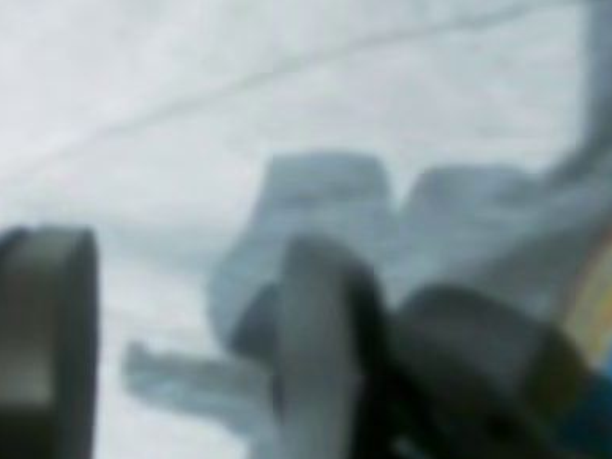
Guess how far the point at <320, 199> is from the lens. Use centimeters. 19.0 cm.
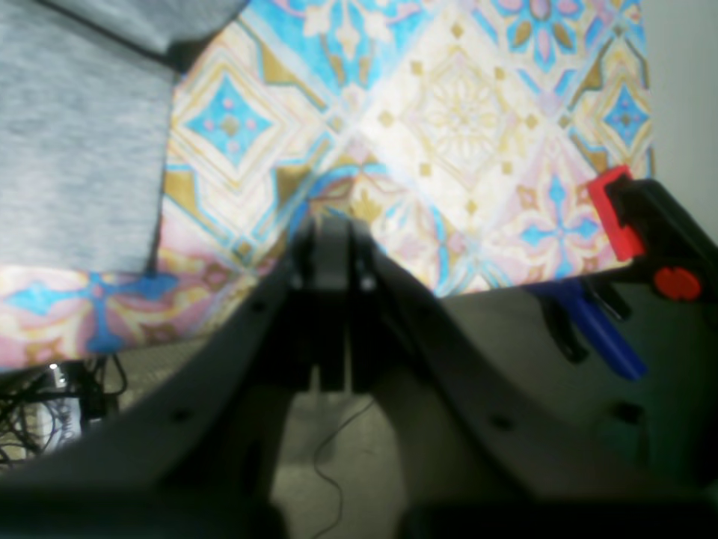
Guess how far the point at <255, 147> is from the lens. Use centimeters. 19.1 cm.
